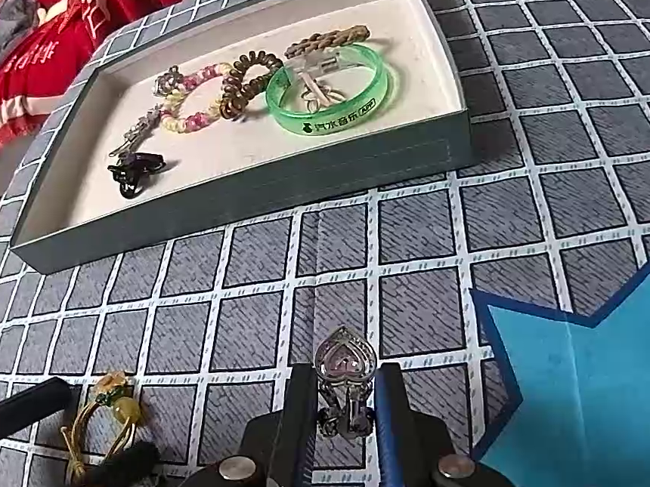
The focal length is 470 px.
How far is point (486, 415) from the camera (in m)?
0.16
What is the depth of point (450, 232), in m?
0.20
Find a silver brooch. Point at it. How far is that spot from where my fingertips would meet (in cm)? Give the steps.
Where the fingertips would meet: at (345, 390), depth ≈ 12.9 cm
Silver brooch: at (344, 362), depth ≈ 12.8 cm
Ahead = object depth - fingertip depth = 12.8 - 12.9 = -0.1 cm
Right of the fingertips ≈ 0.0 cm
Down from the fingertips ≈ -0.9 cm
Total distance = √(ahead² + right² + down²) = √((-0.1)² + 0.0² + (-0.9)²) = 0.9 cm
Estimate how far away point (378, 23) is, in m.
0.31
